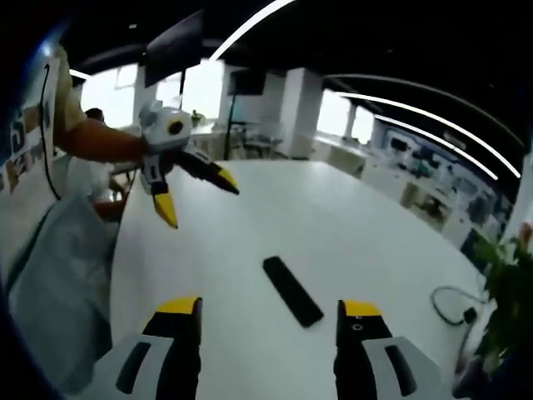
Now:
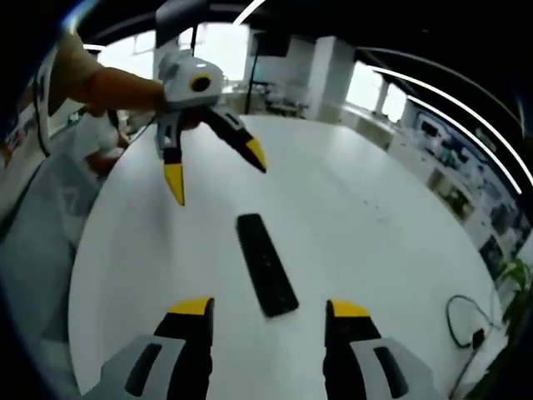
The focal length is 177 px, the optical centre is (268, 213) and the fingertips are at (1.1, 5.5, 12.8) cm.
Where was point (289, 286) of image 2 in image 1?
[311, 300]
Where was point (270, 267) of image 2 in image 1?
[290, 288]
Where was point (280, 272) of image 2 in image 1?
[301, 291]
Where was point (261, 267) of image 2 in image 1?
[286, 289]
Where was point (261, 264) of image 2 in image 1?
[285, 288]
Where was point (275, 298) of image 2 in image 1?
[305, 312]
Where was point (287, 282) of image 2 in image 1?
[309, 298]
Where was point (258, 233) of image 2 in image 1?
[281, 269]
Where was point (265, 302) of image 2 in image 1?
[299, 317]
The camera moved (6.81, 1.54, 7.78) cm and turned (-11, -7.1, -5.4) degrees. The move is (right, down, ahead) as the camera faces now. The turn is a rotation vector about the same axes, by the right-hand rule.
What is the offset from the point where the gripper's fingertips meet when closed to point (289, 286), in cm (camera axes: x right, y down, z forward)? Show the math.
In image 1: (311, 300)
Lens distortion: too large to triangulate
Depth ≈ 19.0 cm
Right of the camera ≈ 2.4 cm
Down from the camera ≈ 8.4 cm
From the fingertips = (right, down, depth) - fingertips = (2.4, 8.4, 19.0) - (1.1, 5.5, 12.8) = (1.3, 2.9, 6.2) cm
Between the fingers? no
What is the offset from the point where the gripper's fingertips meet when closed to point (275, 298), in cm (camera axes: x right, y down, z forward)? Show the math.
In image 1: (305, 312)
Lens distortion: too large to triangulate
Depth ≈ 17.7 cm
Right of the camera ≈ 0.8 cm
Down from the camera ≈ 9.3 cm
From the fingertips = (right, down, depth) - fingertips = (0.8, 9.3, 17.7) - (1.1, 5.5, 12.8) = (-0.3, 3.8, 4.9) cm
Between the fingers? no
